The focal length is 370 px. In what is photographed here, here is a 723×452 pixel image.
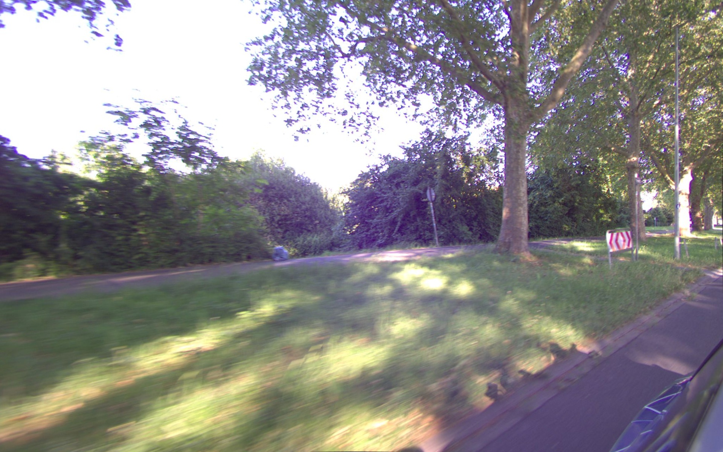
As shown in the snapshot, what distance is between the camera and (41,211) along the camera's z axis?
871 centimetres

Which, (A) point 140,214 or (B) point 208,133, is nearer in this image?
(A) point 140,214

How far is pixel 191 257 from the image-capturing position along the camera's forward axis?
9994mm

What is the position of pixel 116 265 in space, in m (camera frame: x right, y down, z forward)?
(-5.66, 1.00, 8.83)

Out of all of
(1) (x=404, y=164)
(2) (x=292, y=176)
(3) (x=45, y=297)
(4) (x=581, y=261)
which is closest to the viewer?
(3) (x=45, y=297)

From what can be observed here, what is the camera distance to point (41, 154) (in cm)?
1069

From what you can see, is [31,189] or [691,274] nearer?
[31,189]

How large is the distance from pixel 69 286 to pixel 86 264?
1993 mm

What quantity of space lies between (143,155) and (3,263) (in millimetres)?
3952

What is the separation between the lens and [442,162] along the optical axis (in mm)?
20106

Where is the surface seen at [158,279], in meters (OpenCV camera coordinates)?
(-3.94, 1.11, 7.43)

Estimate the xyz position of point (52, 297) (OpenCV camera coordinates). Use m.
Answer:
(-4.45, 1.07, 5.47)

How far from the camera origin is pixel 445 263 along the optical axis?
950 centimetres

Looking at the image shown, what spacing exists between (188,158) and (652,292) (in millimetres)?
11065

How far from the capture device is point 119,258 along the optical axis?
8975 millimetres

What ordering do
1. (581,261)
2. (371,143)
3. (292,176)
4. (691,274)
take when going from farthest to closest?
1. (292,176)
2. (371,143)
3. (581,261)
4. (691,274)

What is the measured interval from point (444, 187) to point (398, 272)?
12.4m

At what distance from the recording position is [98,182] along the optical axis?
9.05 metres

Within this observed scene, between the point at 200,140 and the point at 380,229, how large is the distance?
11819mm

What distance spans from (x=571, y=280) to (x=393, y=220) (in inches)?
533

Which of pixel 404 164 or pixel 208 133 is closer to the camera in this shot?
pixel 208 133

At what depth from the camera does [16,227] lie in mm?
8464

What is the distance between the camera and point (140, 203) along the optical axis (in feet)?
32.9
